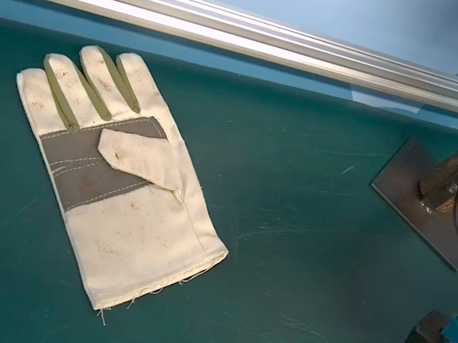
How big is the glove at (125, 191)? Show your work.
Actual size ≈ 22.1 cm
Edge pixels: (79, 70), (162, 287)
Size in pixels = sqrt((162 - 79)^2 + (287 - 70)^2) = 232 px
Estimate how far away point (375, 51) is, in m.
0.445
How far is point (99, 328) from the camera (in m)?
0.277
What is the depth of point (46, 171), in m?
0.318
